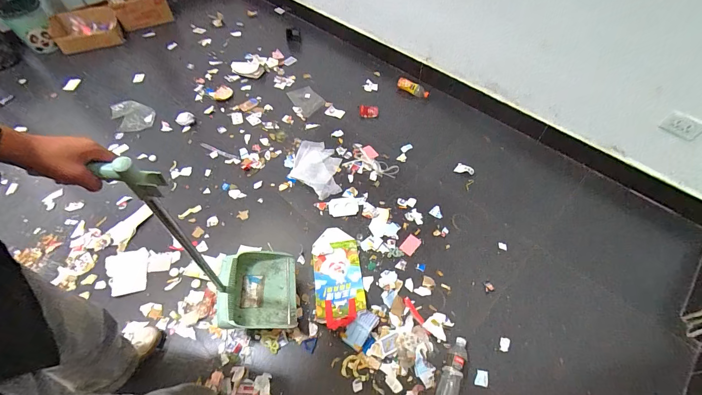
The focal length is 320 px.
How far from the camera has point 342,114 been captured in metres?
1.851

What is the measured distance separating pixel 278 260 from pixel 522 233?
103.7 cm

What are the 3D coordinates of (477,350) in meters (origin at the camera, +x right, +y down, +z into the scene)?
(0.434, 0.527, 1.096)

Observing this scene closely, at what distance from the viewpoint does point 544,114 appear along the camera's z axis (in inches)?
62.13

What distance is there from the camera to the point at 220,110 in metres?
1.896

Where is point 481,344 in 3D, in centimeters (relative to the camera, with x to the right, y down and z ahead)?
(45.2, 51.2, 110.8)

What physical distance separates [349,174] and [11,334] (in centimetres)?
125.1

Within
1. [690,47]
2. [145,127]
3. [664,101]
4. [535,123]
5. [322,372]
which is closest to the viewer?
[322,372]

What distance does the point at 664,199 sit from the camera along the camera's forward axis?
55.05 inches

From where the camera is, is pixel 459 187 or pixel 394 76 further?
pixel 394 76

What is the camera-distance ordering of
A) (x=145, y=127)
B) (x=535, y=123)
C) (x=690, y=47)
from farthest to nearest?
(x=145, y=127) > (x=535, y=123) > (x=690, y=47)

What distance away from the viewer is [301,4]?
2438mm

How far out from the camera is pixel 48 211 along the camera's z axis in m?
1.470

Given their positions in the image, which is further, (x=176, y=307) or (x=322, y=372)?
(x=176, y=307)

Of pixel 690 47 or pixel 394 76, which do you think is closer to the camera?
pixel 690 47

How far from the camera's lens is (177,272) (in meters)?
1.283

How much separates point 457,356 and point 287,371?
581mm

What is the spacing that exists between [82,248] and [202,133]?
779 mm

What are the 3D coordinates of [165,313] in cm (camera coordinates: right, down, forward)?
(-69.2, 43.4, 119.2)

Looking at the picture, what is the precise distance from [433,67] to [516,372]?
5.130 feet

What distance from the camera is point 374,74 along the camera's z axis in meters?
2.010

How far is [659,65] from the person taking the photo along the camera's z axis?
4.148 feet

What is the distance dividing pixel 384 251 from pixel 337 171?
474 mm
